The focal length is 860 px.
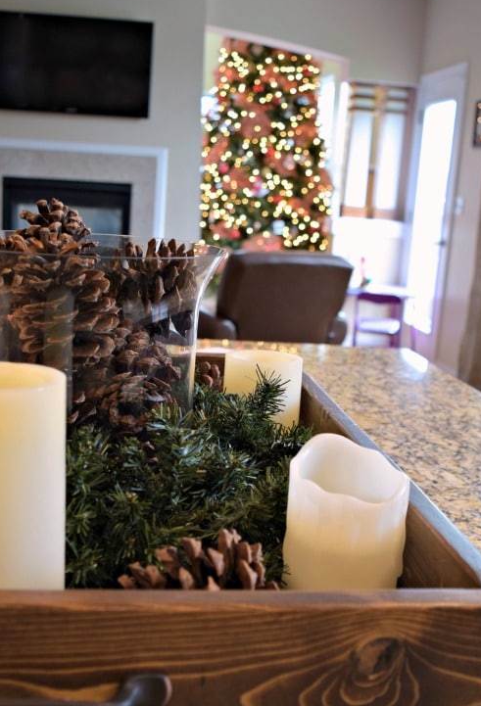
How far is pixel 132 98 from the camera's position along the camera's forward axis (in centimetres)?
625

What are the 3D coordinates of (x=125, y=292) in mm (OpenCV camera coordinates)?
(-93, -49, 699)

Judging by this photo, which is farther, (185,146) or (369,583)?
(185,146)

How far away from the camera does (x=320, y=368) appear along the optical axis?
5.45ft

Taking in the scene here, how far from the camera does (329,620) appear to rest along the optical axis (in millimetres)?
459

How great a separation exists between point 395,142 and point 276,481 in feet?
21.1

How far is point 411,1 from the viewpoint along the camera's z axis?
6540mm

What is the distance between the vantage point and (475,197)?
545 cm

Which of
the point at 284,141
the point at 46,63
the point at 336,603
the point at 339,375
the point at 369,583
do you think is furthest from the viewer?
the point at 284,141

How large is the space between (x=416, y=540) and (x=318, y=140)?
760cm

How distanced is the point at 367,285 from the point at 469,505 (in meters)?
5.05

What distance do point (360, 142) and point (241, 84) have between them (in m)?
1.59

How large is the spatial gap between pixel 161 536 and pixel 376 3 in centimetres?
663

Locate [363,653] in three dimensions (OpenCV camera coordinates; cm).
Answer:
(7, 16, 46)

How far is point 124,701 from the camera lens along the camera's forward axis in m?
0.44

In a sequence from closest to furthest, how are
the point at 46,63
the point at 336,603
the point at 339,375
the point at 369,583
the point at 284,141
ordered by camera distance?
1. the point at 336,603
2. the point at 369,583
3. the point at 339,375
4. the point at 46,63
5. the point at 284,141

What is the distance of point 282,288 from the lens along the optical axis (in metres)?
3.67

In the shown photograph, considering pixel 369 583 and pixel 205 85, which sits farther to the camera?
pixel 205 85

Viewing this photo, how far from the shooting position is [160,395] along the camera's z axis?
73cm

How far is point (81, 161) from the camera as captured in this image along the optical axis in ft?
20.8

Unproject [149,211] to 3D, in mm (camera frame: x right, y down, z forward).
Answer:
(-678, -1050, 6423)

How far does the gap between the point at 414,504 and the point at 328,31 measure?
641 cm
